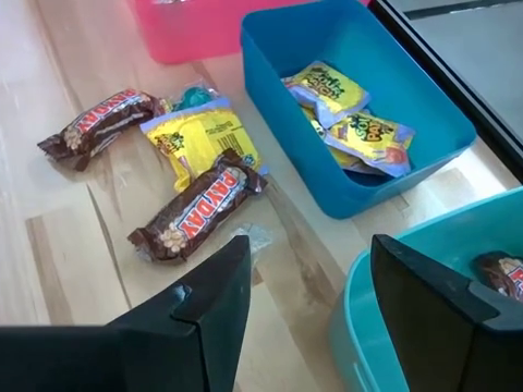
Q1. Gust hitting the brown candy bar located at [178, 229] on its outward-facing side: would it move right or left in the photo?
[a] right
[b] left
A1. a

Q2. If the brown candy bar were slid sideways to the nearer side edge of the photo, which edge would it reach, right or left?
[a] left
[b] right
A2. a

